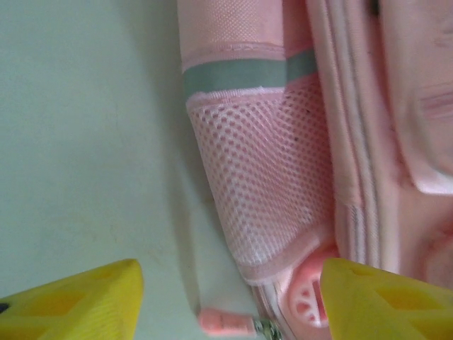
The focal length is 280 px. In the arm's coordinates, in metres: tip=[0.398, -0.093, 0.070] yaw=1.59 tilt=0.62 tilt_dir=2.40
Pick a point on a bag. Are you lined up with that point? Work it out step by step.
Bag: at (302, 201)
Where the gripper would land if lowered vertically: (188, 239)
Offset right in the image ≈ 0.041 m
Offset up in the image ≈ 0.019 m
Image right, in the arm's axes = (cos(yaw), sin(yaw)) = (cos(1.59), sin(1.59)) = (-0.019, 1.000)
Image up, in the arm's axes = (-sin(yaw), cos(yaw)) = (-1.000, -0.019)
Move = offset right × image right + offset up × image up = 0.041 × (-0.019, 1.000) + 0.019 × (-1.000, -0.019) = (-0.020, 0.041) m
Goal = tip + move = (0.398, -0.093) + (-0.020, 0.041) = (0.378, -0.052) m
Length of the move = √((-0.020)² + 0.041²) = 0.046 m
Lined up (within 0.02 m)? 0.046 ≥ 0.02, so no
